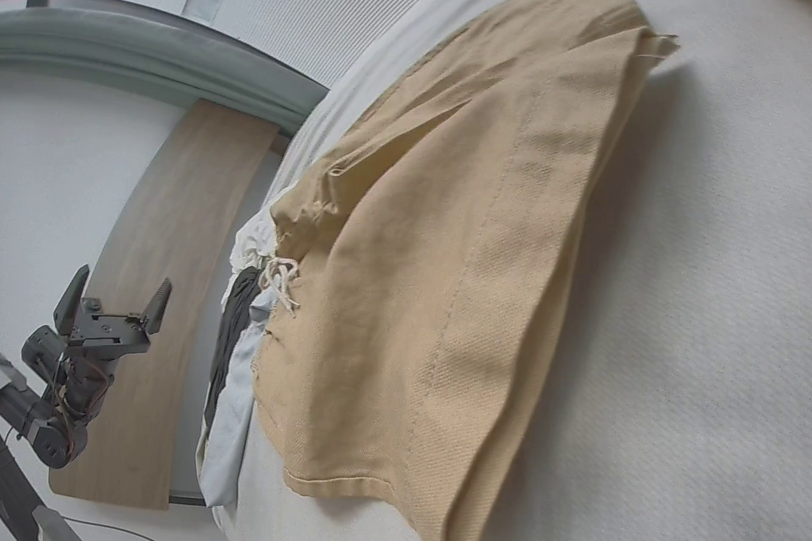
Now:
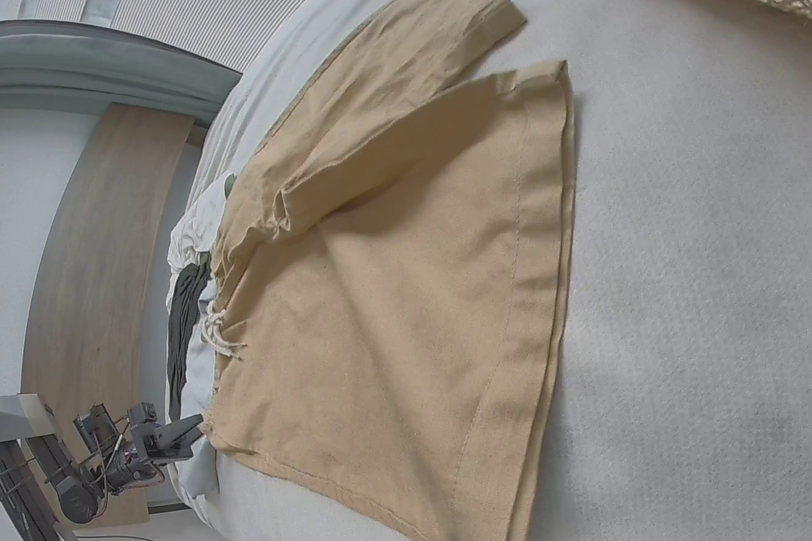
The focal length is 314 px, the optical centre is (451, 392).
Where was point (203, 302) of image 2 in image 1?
[255, 308]
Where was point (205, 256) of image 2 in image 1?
[266, 260]
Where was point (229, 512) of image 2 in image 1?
[244, 529]
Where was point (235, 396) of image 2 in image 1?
[266, 417]
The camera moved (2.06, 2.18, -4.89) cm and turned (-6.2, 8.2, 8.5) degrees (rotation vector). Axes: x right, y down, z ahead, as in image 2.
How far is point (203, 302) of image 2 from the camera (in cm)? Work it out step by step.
Match in image 1: (255, 308)
Lens distortion: too large to triangulate
Depth: about 39.9 cm
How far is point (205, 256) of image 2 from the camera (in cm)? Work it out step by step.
Match in image 1: (266, 260)
Lens distortion: too large to triangulate
Depth: about 45.0 cm
